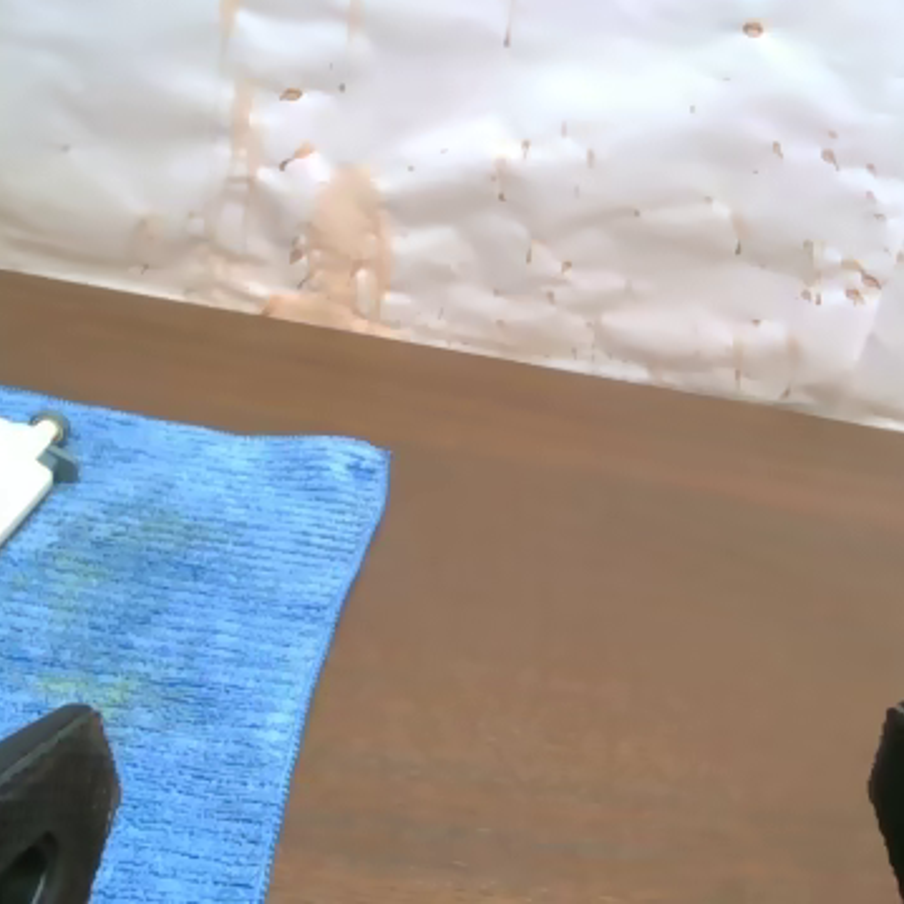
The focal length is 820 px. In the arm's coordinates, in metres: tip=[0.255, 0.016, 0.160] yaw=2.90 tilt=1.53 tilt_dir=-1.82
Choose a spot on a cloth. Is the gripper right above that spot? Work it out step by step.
Cloth: at (212, 577)
Going straight down, the gripper lands: below the picture
Error right in the picture ≈ -0.100 m
Error up in the picture ≈ 0.207 m
Picture right, in the arm's axes = (cos(yaw), sin(yaw)) = (cos(2.90), sin(2.90)) = (-0.971, 0.239)
Picture up, in the arm's axes = (-sin(yaw), cos(yaw)) = (-0.239, -0.971)
Move = error right × picture right + error up × picture up = -0.100 × (-0.971, 0.239) + 0.207 × (-0.239, -0.971) = (0.048, -0.225) m
New position = tip + move = (0.255, 0.016) + (0.048, -0.225) = (0.303, -0.209) m
Length of the move = √(0.048² + (-0.225)²) = 0.230 m
Lined up (within 0.02 m)? 0.230 ≥ 0.02, so no
